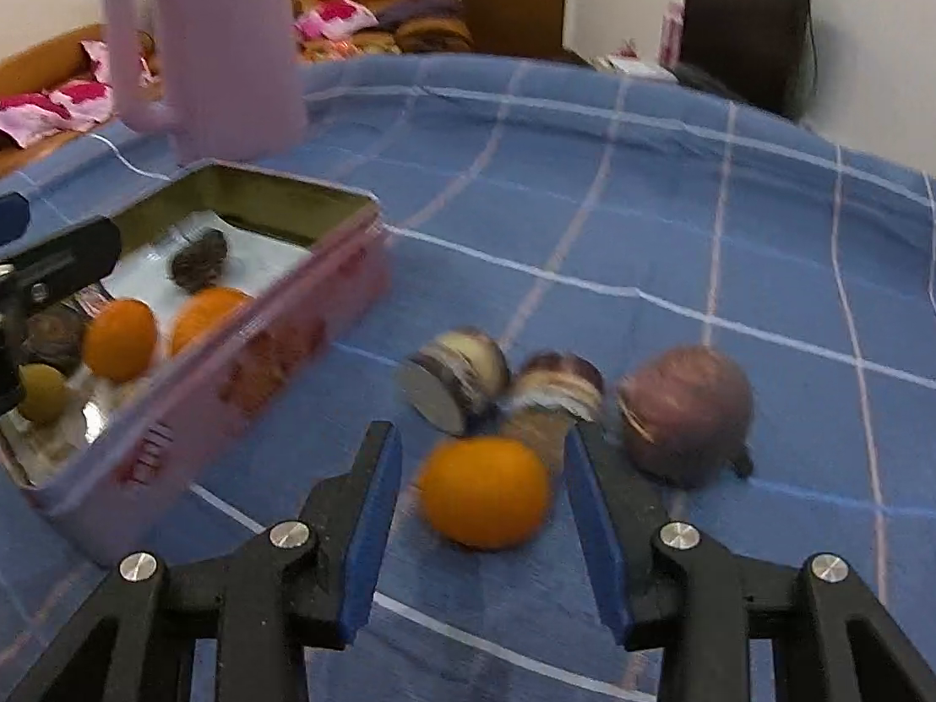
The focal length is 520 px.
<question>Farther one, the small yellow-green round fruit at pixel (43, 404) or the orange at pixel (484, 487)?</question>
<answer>The small yellow-green round fruit.</answer>
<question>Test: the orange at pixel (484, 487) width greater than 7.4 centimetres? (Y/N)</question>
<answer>N.</answer>
